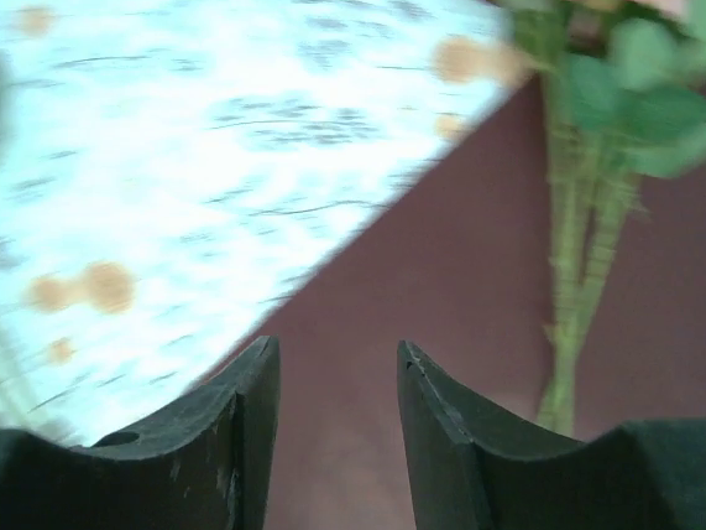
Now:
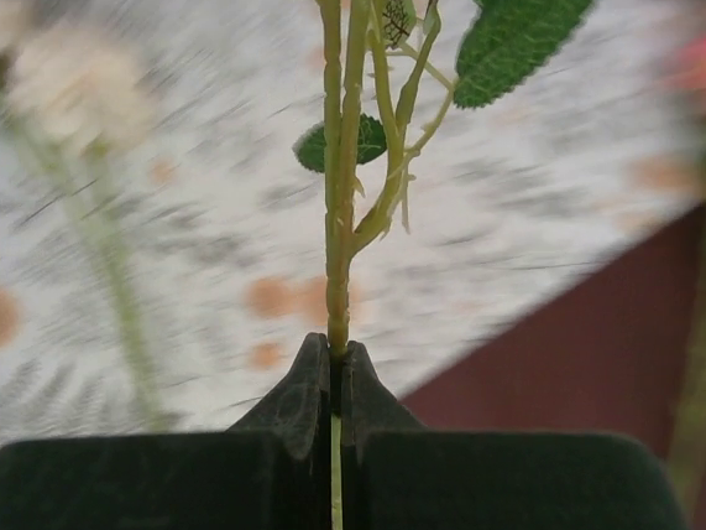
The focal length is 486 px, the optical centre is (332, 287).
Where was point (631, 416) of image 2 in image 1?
[494, 354]
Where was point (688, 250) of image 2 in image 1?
[534, 141]
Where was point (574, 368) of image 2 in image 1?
[408, 310]
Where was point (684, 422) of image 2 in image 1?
[567, 351]
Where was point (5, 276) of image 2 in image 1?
out of view
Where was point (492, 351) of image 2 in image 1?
[302, 307]
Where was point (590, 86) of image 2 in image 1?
out of view
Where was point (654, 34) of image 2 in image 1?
out of view
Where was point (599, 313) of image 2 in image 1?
[427, 242]
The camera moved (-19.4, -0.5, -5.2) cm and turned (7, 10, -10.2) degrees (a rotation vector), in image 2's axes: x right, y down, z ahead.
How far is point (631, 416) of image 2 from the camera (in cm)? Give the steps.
Same point in image 1: (494, 354)
Lens distortion: small
Corrected for the turn = (494, 354) rotated by (-7, -10, 10.2) degrees = (388, 432)
Disparity in x = 388 - 631 = -243 px
Pixels from centre = 388 - 332 = 56 px
Depth = (focal length * move right - pixels from centre * move ahead) / disparity = (486 * (-19.4) - 56 * (-5.2)) / (-243) = (-9428.4 - (-291.2)) / (-243) = -9137.2 / (-243) = 37.6 cm
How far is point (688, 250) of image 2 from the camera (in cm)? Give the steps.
Same point in image 1: (534, 141)
Lens distortion: small
Corrected for the turn = (534, 141) rotated by (-7, -10, 10.2) degrees = (453, 237)
Disparity in x = 453 - 688 = -235 px
Pixels from centre = 453 - 332 = 121 px
Depth = (focal length * move right - pixels from centre * move ahead) / disparity = (486 * (-19.4) - 121 * (-5.2)) / (-235) = (-9428.4 - (-629.2)) / (-235) = -8799.2 / (-235) = 37.4 cm
